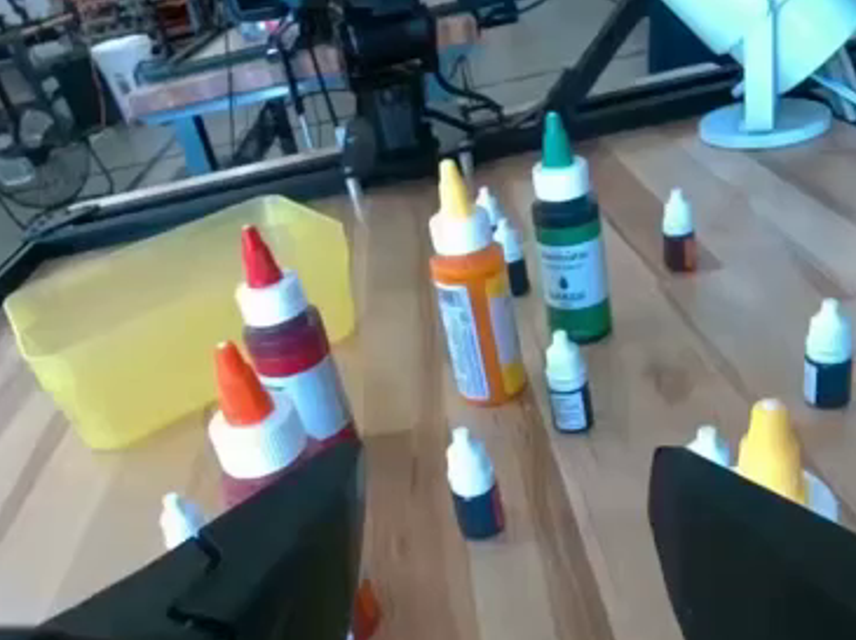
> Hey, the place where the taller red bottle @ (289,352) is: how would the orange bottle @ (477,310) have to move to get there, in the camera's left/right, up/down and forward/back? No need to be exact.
Left 8 cm / down 2 cm / back 5 cm.
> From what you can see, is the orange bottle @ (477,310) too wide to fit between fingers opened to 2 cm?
Yes.
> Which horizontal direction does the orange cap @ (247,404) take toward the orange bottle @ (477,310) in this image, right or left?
Right.
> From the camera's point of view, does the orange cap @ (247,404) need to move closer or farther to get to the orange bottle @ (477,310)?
Farther.
